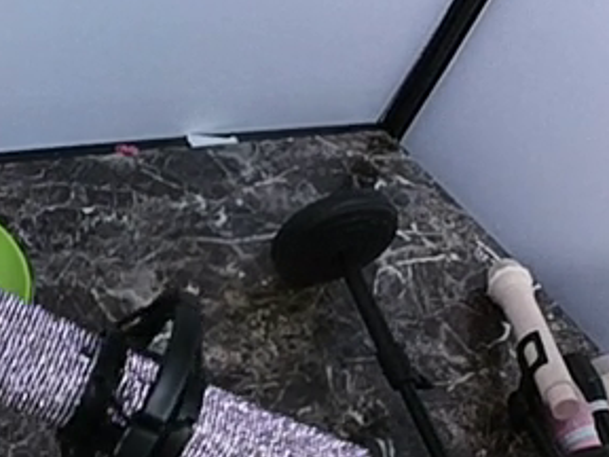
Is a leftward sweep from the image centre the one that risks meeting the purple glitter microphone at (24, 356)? yes
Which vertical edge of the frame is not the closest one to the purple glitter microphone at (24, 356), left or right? right
